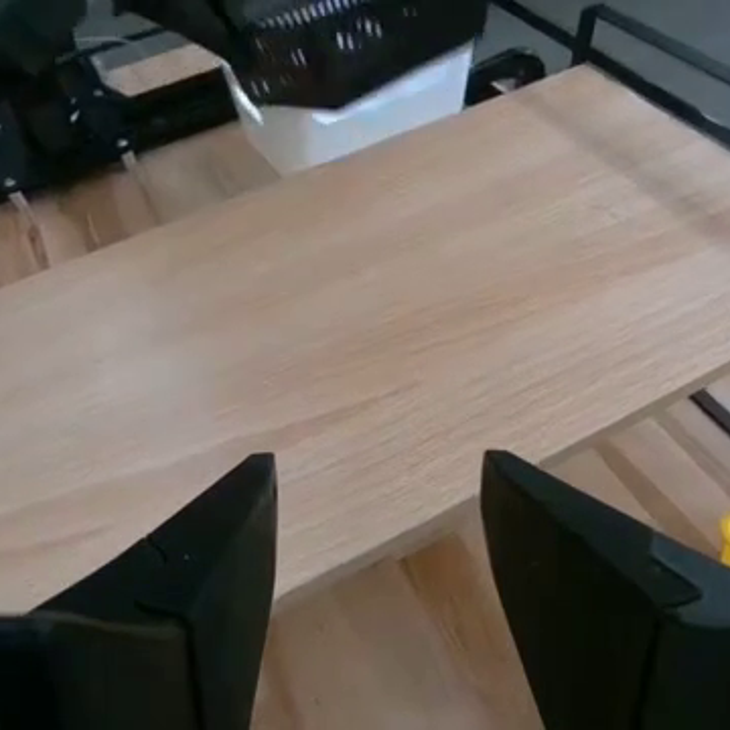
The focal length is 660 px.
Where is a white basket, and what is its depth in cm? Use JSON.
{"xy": [301, 138], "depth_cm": 53.1}
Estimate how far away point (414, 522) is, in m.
0.217
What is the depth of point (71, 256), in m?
0.557
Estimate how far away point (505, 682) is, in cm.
31.9
